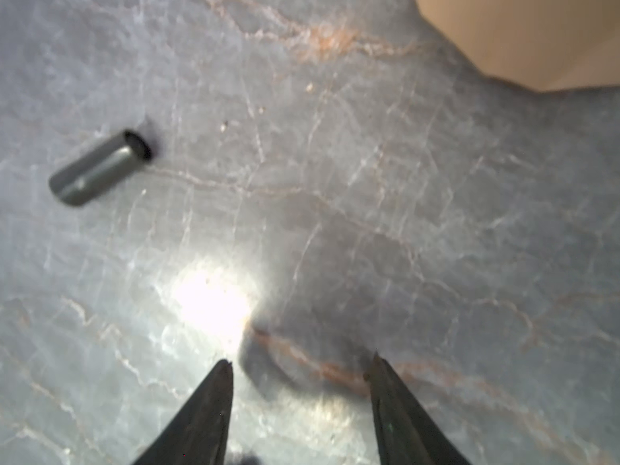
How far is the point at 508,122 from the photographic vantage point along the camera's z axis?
0.087 m

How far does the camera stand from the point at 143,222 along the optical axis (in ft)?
0.341

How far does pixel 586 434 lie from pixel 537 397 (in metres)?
0.019

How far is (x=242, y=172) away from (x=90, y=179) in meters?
0.060

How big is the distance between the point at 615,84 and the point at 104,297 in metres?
0.193

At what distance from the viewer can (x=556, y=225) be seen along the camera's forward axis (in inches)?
3.51

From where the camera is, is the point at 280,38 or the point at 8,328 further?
the point at 8,328

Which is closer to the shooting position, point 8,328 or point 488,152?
point 488,152

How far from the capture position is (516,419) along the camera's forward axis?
97 millimetres

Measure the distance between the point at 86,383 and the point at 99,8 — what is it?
143mm

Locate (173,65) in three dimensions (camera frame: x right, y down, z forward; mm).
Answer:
(-51, -59, 96)

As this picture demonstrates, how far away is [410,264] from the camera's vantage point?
95 millimetres

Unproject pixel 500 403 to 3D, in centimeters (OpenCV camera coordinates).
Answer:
(6.5, 5.5, 9.7)

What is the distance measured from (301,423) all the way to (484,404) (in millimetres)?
66

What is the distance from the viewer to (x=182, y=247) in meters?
0.103

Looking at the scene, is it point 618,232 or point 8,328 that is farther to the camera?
point 8,328

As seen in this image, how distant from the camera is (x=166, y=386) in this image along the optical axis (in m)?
0.110

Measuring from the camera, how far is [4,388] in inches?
4.71

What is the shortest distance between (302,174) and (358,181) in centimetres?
2.0

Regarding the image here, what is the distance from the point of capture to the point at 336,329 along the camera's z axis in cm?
10.0

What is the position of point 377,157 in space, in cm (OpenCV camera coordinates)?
(2.3, -2.4, 9.2)
